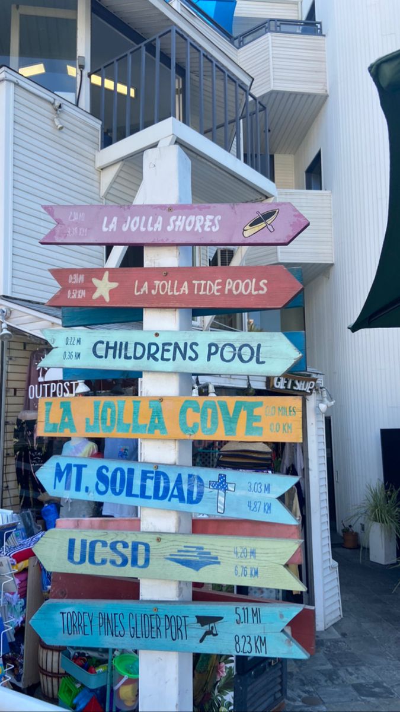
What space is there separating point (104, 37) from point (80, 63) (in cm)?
120

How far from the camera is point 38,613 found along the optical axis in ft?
9.09

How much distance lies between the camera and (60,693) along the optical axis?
3779 millimetres

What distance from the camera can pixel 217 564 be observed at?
2602mm

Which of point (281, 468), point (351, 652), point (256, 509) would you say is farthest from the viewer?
point (281, 468)

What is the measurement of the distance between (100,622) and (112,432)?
0.98 meters

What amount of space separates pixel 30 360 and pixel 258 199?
4.53 metres

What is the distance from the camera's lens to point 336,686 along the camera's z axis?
4480 mm

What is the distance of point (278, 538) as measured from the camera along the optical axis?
8.51 feet

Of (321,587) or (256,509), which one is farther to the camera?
(321,587)

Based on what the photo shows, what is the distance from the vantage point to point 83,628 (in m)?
2.72

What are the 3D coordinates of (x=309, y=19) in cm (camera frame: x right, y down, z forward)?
(283, -871, 1347)

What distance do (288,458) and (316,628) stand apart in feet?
6.28

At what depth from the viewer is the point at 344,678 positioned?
15.2 ft

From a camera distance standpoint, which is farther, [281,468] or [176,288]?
[281,468]

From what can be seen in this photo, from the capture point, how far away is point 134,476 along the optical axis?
9.04ft

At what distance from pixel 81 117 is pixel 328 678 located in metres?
7.36

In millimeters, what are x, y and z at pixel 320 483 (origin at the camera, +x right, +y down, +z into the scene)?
(1427, 1501, 6129)

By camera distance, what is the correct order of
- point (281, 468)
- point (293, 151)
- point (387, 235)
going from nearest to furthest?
point (387, 235), point (281, 468), point (293, 151)

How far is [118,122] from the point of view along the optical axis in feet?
30.1

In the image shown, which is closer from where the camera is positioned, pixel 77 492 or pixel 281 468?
pixel 77 492

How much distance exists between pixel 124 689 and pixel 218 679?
622 millimetres

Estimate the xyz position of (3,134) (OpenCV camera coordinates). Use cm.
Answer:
(-236, -266, 626)
